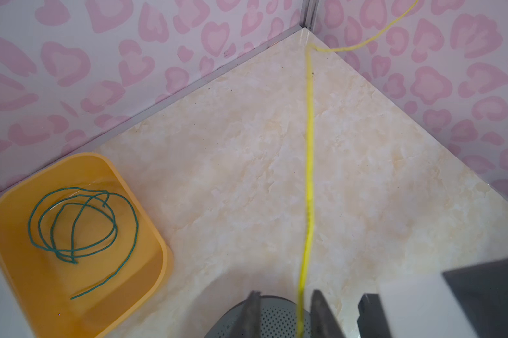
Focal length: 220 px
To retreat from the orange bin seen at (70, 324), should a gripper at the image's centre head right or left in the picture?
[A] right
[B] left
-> A
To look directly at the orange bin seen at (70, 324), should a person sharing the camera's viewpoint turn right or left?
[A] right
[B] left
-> B
